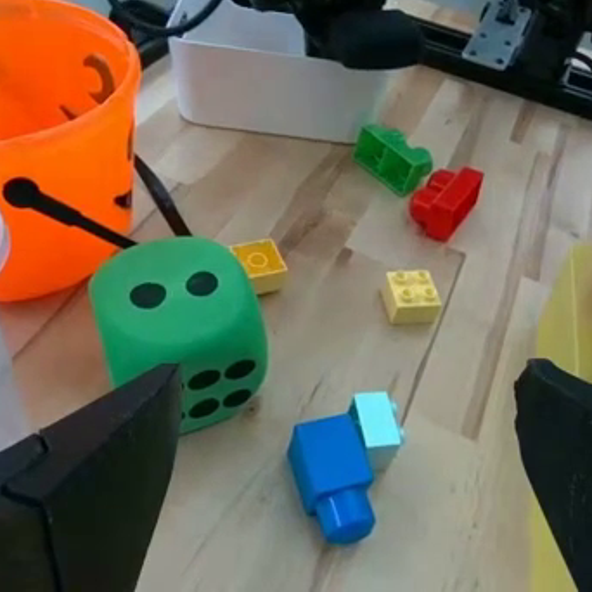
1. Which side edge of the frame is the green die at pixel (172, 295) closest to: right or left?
Left.
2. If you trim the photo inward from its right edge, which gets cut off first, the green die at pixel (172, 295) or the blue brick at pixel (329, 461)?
The blue brick.
